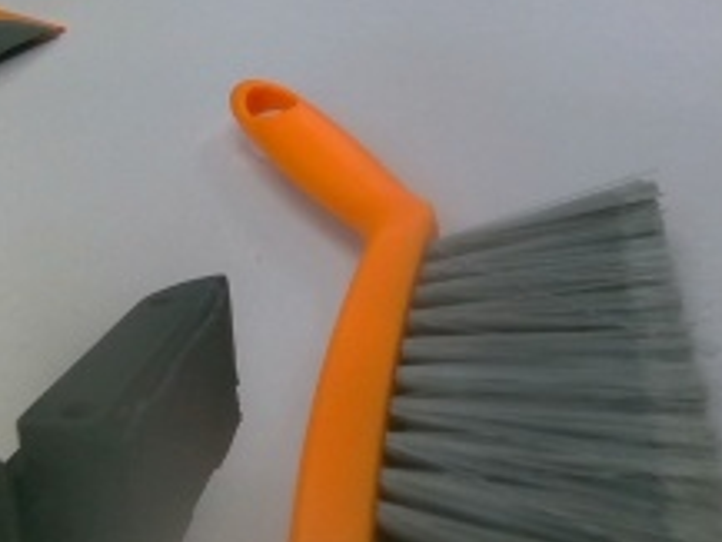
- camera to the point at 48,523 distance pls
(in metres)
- approx. 0.068 m
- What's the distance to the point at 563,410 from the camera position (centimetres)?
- approx. 14.5 cm
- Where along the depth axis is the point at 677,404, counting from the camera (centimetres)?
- approx. 14.9 cm
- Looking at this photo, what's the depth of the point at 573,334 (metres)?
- approx. 0.166 m
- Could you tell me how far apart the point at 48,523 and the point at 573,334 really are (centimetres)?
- approx. 12.6 cm
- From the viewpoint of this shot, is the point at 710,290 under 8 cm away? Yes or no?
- no
